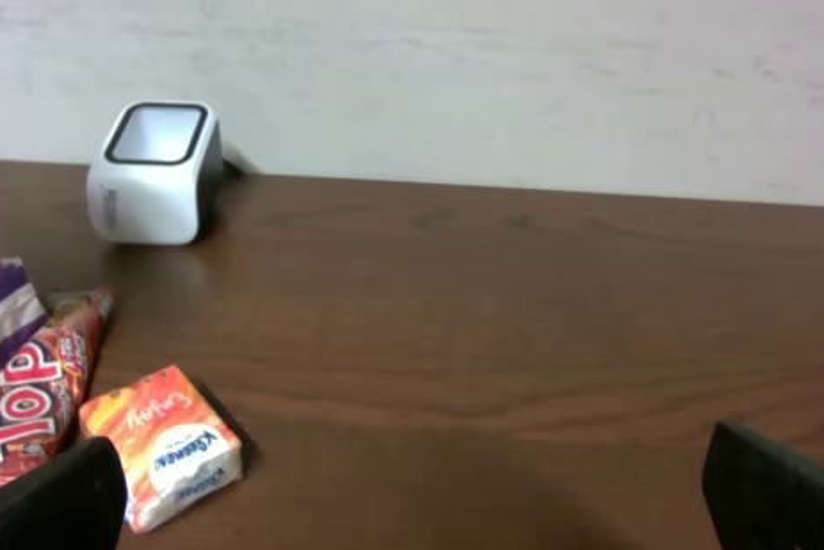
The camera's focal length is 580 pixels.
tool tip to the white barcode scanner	42.6 cm.
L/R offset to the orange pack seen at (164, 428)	Left by 11.2 cm.
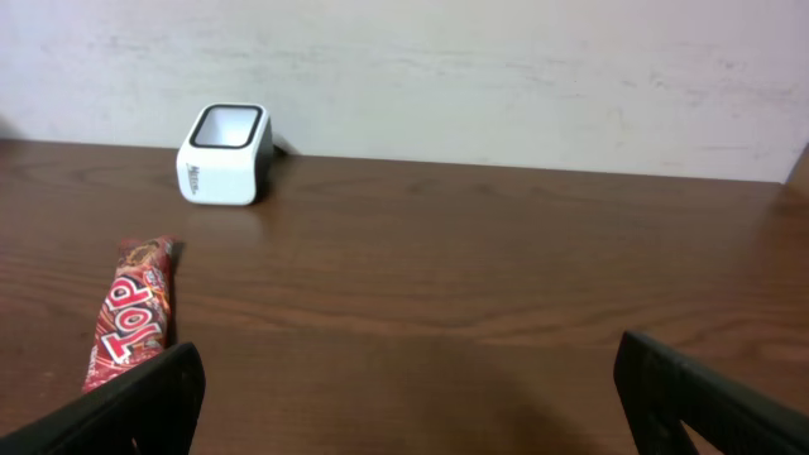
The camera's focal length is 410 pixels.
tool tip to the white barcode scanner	42.8 cm.
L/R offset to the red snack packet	Left by 19.8 cm.
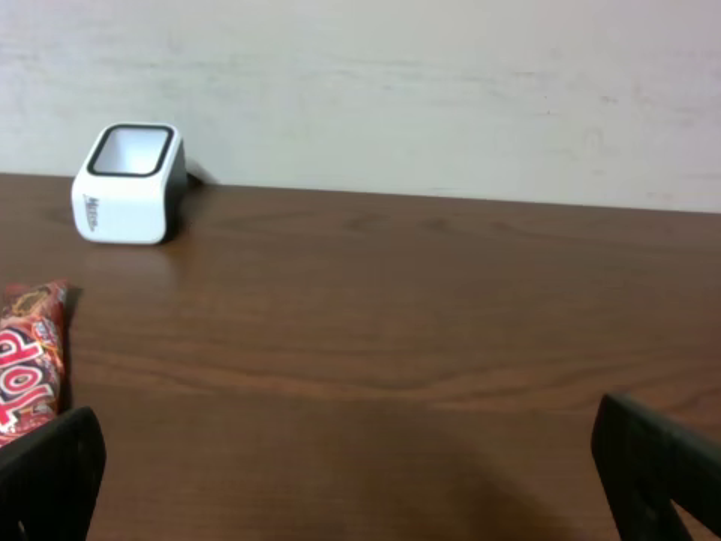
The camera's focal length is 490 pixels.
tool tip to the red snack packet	28.8 cm.
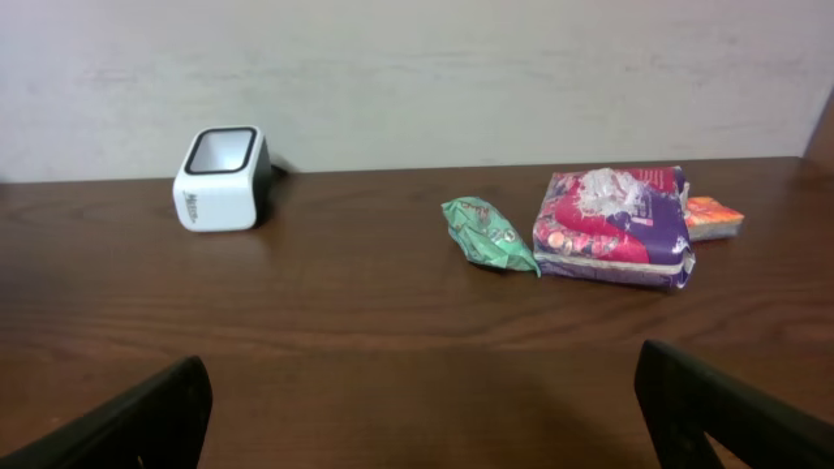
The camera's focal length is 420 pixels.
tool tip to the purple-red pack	31.3 cm.
